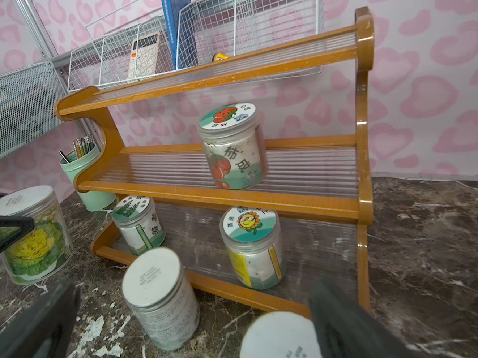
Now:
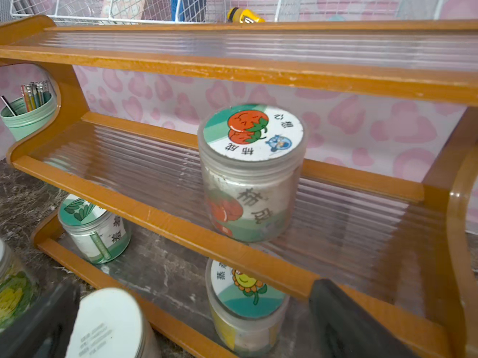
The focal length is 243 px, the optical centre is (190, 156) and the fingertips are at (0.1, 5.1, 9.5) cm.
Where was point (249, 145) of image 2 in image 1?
[225, 121]
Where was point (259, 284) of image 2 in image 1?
[256, 223]
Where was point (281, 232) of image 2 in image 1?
[261, 180]
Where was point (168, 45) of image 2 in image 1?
[173, 81]
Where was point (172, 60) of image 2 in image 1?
[176, 85]
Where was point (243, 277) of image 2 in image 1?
[245, 222]
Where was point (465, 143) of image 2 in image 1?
[353, 91]
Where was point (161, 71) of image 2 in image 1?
[171, 94]
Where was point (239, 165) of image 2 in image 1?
[220, 131]
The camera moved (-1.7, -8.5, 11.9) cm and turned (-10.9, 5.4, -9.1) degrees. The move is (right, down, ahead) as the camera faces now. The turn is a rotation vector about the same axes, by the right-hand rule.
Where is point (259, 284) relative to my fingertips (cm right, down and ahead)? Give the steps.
Same point in image 1: (256, 223)
Lens distortion: small
With the camera's turn undone = (256, 223) rotated by (10.9, -5.4, 9.1) degrees = (223, 182)
Parallax in y = 182 - 284 = -102 px
Pixels from centre = 182 - 156 = 26 px
Depth = (focal length * move down - pixels from centre * move ahead) / parallax = (243 * (-8.5) - 26 * 11.9) / (-102) = (-2065.5 - 309.4) / (-102) = -2374.9 / (-102) = 23.3 cm
Right of the camera ≈ 6.6 cm
Down from the camera ≈ 11.4 cm
Offset = (right, down, depth) - fingertips = (6.6, 11.4, 23.3) - (0.1, 5.1, 9.5) = (6.5, 6.3, 13.8) cm
Between the fingers? no
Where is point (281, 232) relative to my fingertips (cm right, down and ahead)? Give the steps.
Same point in image 1: (261, 180)
Lens distortion: small
With the camera's turn undone = (261, 180) rotated by (10.9, -5.4, 9.1) degrees = (236, 143)
Parallax in y = 143 - 232 = -89 px
Pixels from centre = 143 - 156 = -13 px
Depth = (focal length * move down - pixels from centre * move ahead) / parallax = (243 * (-8.5) - (-13) * 11.9) / (-89) = (-2065.5 - (-154.7)) / (-89) = -1910.8 / (-89) = 21.5 cm
Right of the camera ≈ 8.1 cm
Down from the camera ≈ 6.3 cm
Offset = (right, down, depth) - fingertips = (8.1, 6.3, 21.5) - (0.1, 5.1, 9.5) = (8.0, 1.2, 12.0) cm
Between the fingers? no
